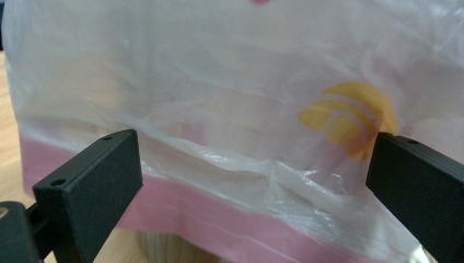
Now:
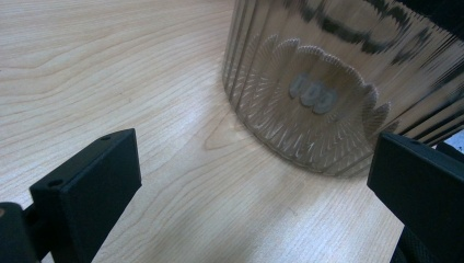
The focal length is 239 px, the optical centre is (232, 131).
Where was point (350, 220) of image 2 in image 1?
out of view
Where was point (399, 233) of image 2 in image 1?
out of view
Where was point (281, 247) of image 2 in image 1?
out of view
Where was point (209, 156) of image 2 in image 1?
out of view
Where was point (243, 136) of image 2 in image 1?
out of view
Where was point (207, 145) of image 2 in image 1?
out of view
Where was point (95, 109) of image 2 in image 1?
out of view
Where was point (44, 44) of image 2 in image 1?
out of view
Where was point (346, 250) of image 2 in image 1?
out of view
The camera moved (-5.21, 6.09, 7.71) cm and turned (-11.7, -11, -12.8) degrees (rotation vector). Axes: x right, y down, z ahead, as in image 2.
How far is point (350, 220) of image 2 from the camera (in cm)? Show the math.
In image 1: out of view, so can't triangulate
Depth by eye ≈ 15.3 cm
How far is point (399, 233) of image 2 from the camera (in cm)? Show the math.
In image 1: out of view, so can't triangulate
Depth by eye ≈ 15.6 cm
